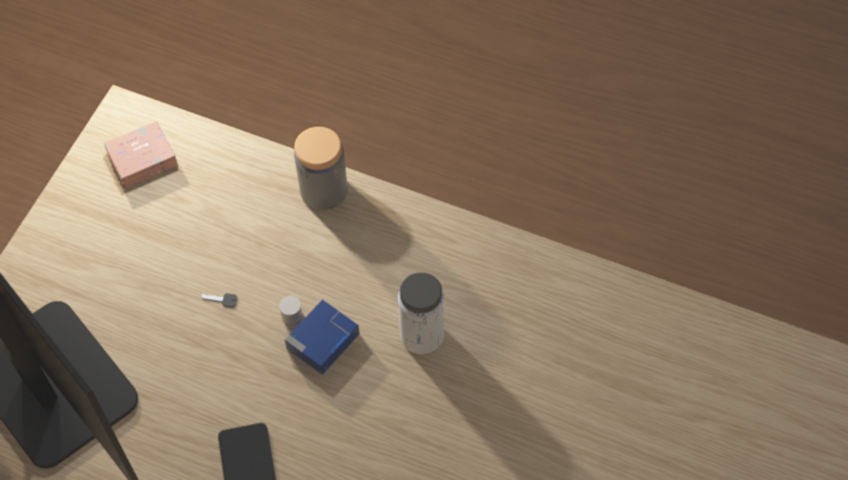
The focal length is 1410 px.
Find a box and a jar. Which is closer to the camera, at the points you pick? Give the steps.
Box: at (140, 154), depth ≈ 215.8 cm
Jar: at (421, 313), depth ≈ 190.3 cm
Depths: 190.3 < 215.8
Answer: jar
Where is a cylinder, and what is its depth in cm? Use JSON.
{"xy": [290, 310], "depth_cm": 201.5}
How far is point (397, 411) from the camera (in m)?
1.967
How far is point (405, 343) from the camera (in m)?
2.000
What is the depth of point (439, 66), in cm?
321.9
